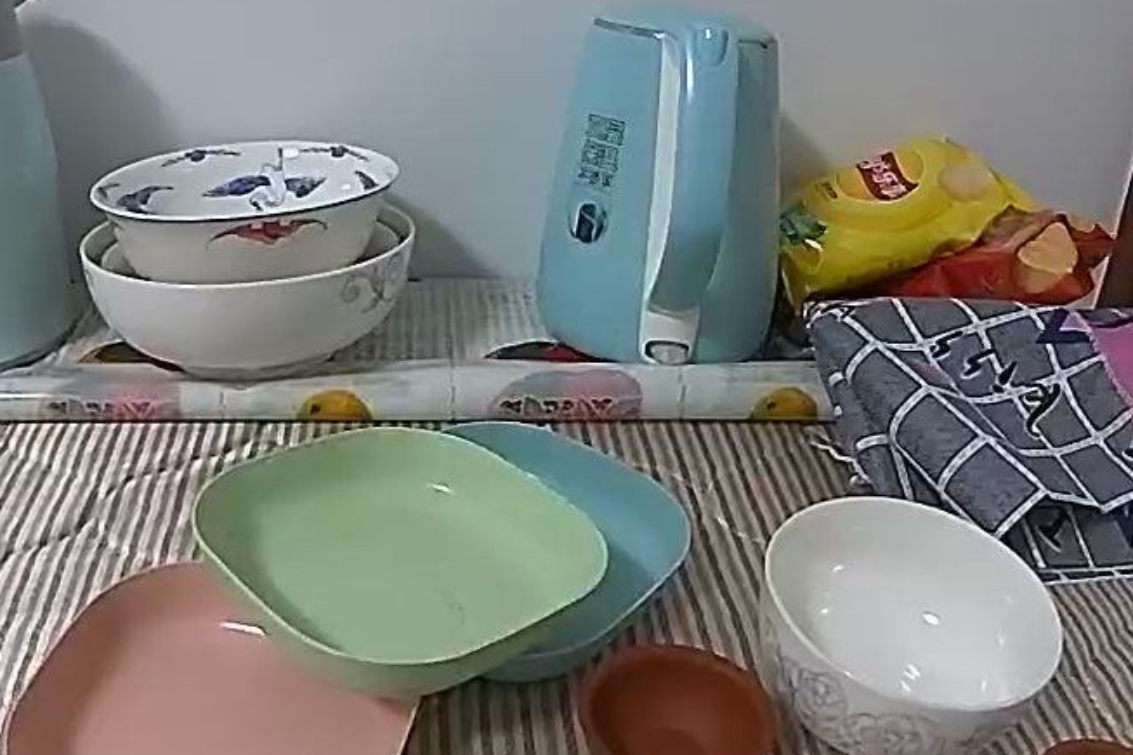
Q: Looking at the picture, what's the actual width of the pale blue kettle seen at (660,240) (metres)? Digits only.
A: 0.129
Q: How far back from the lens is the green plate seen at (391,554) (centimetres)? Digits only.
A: 43.3
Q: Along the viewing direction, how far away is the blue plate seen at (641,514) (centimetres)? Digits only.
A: 48.5
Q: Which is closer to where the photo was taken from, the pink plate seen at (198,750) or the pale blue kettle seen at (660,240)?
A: pink plate
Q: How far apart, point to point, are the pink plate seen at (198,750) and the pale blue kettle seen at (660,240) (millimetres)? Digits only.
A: 356
